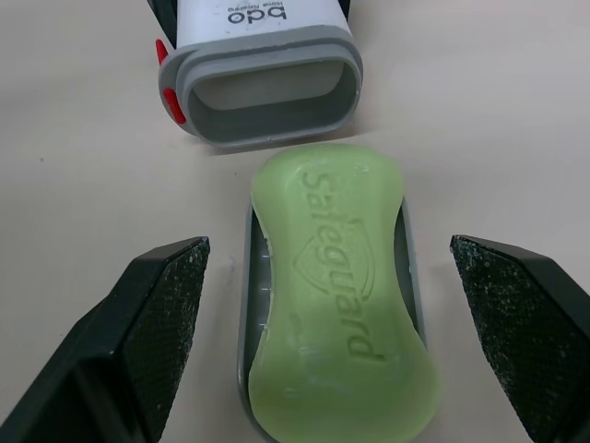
Q: Suppose someone exchanges the positions of the grey lid and the green soap bar; where would the green soap bar sit relative to the grey lid in the photo, left or right?
A: Left.
Q: Moving the center of a region of interest from the green soap bar over to the grey lid, is the horizontal move to the right or left?
A: Left.
